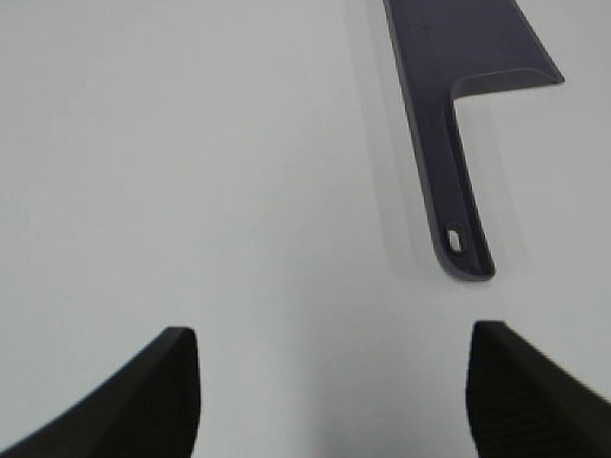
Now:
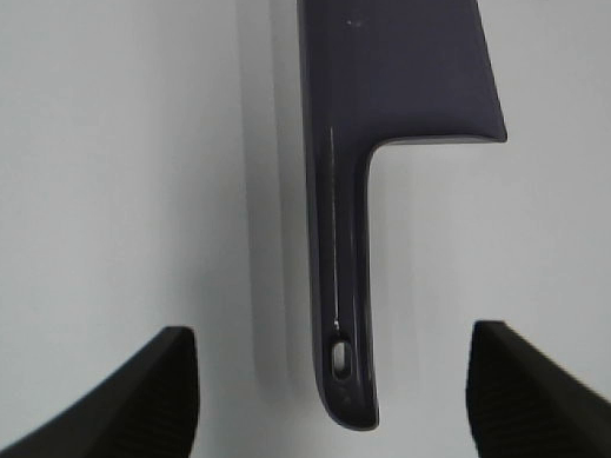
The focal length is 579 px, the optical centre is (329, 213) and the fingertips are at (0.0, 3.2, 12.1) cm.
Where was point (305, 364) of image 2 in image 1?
[427, 252]
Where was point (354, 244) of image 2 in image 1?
[454, 160]
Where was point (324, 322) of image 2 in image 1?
[438, 217]
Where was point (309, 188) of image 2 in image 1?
[409, 122]
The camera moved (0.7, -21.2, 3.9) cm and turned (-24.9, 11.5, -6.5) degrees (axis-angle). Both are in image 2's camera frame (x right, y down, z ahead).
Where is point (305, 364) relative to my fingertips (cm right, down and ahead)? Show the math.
In image 1: (427, 252)
Lens distortion: small
With the camera's turn undone = (427, 252) rotated by (24.9, -11.5, 6.5) degrees = (321, -4)
Parallax in y = -4 - 364 = -368 px
Pixels from centre = -4 - 213 = -217 px
Depth = (focal length * move down - pixels from centre * move ahead) / parallax = (579 * (-21.2) - (-217) * 3.9) / (-368) = (-12274.8 - (-846.3)) / (-368) = -11428.5 / (-368) = 31.1 cm
Right of the camera = (x - centre x) * depth / focal length = (305 - 329) * 31.1 / 579 = -1.3 cm
Down from the camera = (y - centre y) * depth / focal length = (364 - 213) * 31.1 / 579 = 8.1 cm
Offset = (right, down, depth) - fingertips = (-1.3, 8.1, 31.1) - (0.0, 3.2, 12.1) = (-1.3, 4.9, 19.0) cm
Is that point where the fingertips would close? no
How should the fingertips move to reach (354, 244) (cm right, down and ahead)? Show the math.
In image 1: (454, 160)
Lens distortion: small
With the camera's turn undone = (454, 160) rotated by (24.9, -11.5, 6.5) degrees = (365, -107)
Parallax in y = -107 - 244 = -351 px
Pixels from centre = -107 - 213 = -320 px
Depth = (focal length * move down - pixels from centre * move ahead) / parallax = (579 * (-21.2) - (-320) * 3.9) / (-351) = (-12274.8 - (-1248)) / (-351) = -11026.8 / (-351) = 31.4 cm
Right of the camera = (x - centre x) * depth / focal length = (354 - 329) * 31.4 / 579 = 1.4 cm
Down from the camera = (y - centre y) * depth / focal length = (244 - 213) * 31.4 / 579 = 1.7 cm
Offset = (right, down, depth) - fingertips = (1.4, 1.7, 31.4) - (0.0, 3.2, 12.1) = (1.4, -1.5, 19.3) cm
Is that point where the fingertips would close? no
